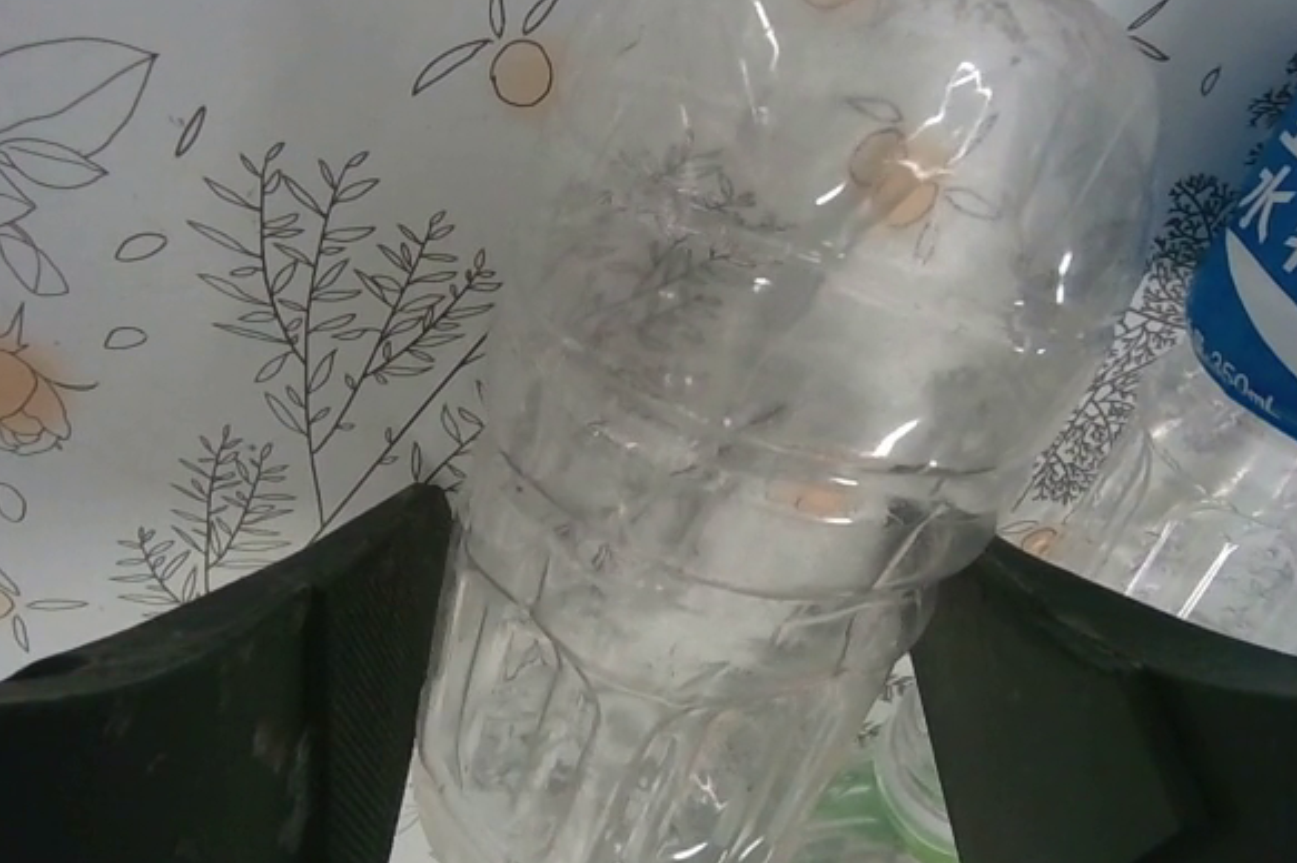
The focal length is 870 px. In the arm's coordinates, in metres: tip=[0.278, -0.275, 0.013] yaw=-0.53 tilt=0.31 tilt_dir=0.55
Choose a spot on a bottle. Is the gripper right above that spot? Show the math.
Bottle: pixel (837, 248)
Where the gripper would land: (666, 503)
Error right in the picture ≈ 0.019 m
Error up in the picture ≈ 0.054 m
Picture right, in the arm's axes = (cos(yaw), sin(yaw)) = (cos(-0.53), sin(-0.53)) = (0.863, -0.506)
Picture up, in the arm's axes = (-sin(yaw), cos(yaw)) = (0.506, 0.863)
Move = error right · picture right + error up · picture up = 0.019 · (0.863, -0.506) + 0.054 · (0.506, 0.863) = (0.044, 0.037) m
New position = tip + move = (0.278, -0.275) + (0.044, 0.037) = (0.322, -0.238) m
Distance to move = √(0.044² + 0.037²) = 0.057 m
Lined up (within 0.02 m)? 0.057 ≥ 0.02, so no
